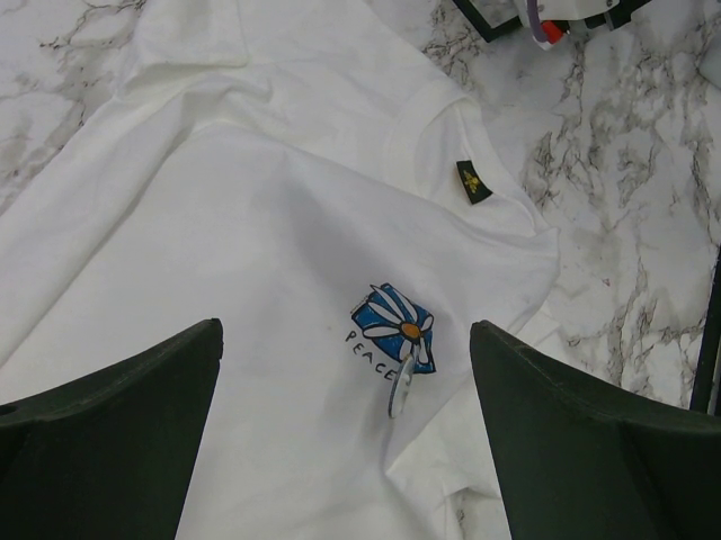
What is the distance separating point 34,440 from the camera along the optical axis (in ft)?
0.22

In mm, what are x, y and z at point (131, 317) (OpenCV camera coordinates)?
(-164, 30, 310)

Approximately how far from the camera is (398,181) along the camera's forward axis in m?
0.38

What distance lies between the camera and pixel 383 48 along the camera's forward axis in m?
0.41

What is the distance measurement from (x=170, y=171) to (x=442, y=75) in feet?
0.84

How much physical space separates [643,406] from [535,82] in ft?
1.45

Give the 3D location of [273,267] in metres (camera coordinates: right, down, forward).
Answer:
(-0.069, -0.006, 0.338)

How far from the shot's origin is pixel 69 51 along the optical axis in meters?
0.35

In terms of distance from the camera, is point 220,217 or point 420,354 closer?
point 420,354

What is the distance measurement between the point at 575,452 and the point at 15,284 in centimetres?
35.5

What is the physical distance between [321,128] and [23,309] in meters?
0.26

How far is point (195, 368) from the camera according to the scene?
12.7 cm

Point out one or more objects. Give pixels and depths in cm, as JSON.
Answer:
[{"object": "brooch", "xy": [473, 182], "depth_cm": 38.8}, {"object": "garment", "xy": [225, 225], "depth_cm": 33.8}]

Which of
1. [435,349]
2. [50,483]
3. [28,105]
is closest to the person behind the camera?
[50,483]

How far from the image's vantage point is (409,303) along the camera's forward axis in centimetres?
28.9

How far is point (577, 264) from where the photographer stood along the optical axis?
1.309 ft

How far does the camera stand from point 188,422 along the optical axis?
12.1 centimetres

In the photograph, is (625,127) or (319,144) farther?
(625,127)
